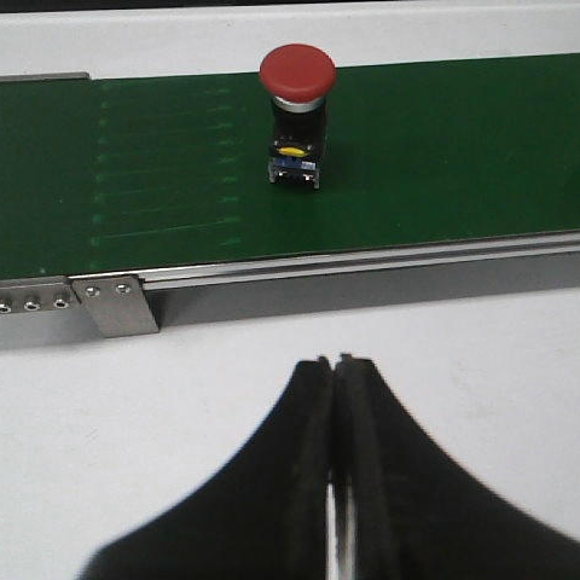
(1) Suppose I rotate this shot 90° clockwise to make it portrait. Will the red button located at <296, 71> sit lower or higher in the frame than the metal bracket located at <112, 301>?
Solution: lower
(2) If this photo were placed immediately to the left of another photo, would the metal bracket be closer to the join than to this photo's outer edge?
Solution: no
